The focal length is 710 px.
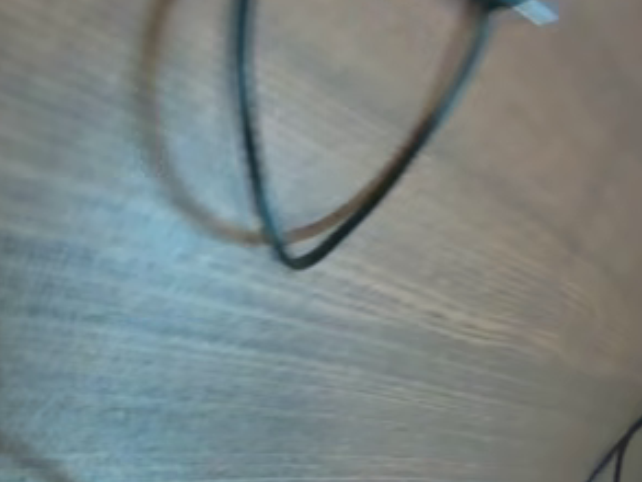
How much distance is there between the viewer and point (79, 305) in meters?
0.14

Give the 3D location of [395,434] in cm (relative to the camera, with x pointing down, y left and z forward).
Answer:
(7.1, -2.6, 26.1)

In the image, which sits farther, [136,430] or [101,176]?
[136,430]

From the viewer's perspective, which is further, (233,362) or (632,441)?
(632,441)

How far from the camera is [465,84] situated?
0.721ft

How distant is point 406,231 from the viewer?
8.72 inches

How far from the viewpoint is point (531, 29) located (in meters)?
0.24

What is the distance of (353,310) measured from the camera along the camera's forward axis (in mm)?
214

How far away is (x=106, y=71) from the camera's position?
0.13m

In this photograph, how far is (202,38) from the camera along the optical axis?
144 mm

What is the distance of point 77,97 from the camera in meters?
0.13

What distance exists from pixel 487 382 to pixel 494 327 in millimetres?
28

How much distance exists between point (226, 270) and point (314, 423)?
0.07m

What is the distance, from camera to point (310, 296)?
0.646 feet

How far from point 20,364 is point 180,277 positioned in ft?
0.13

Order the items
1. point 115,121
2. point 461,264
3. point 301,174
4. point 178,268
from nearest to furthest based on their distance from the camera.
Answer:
point 115,121 < point 178,268 < point 301,174 < point 461,264

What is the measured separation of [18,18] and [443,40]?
123mm

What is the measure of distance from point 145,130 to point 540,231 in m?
0.19

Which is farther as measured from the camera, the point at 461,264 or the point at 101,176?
the point at 461,264

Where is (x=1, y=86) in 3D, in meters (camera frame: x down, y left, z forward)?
(-0.026, 0.054, 0.115)

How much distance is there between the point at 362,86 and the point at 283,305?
0.06 m

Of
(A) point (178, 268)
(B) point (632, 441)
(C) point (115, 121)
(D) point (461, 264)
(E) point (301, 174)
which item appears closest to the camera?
(C) point (115, 121)

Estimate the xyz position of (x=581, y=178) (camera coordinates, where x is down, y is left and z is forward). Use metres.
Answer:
(-0.024, -0.101, 0.303)
